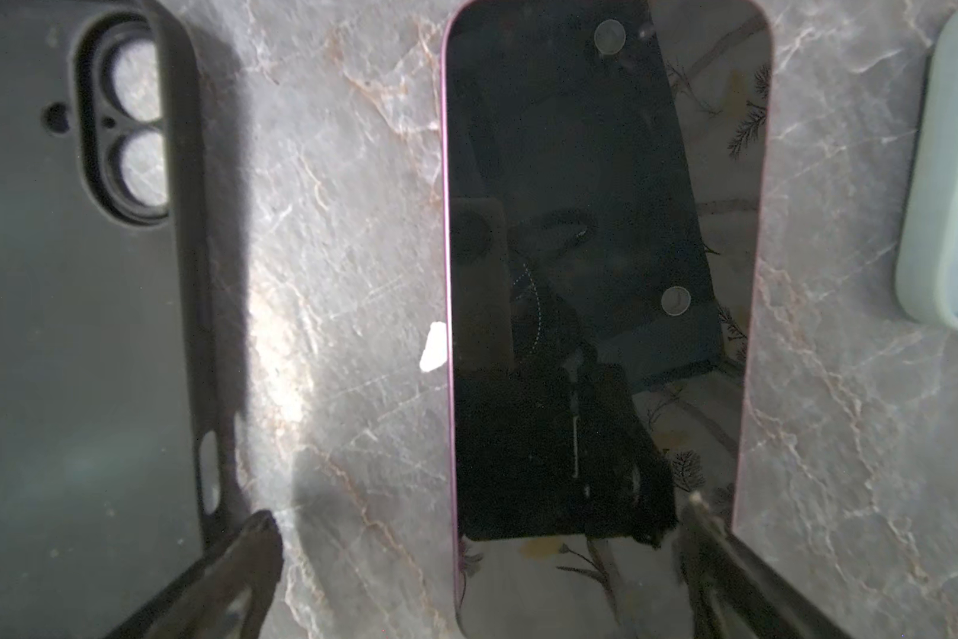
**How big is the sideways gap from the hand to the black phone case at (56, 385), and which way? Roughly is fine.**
Something like 10 centimetres to the left.

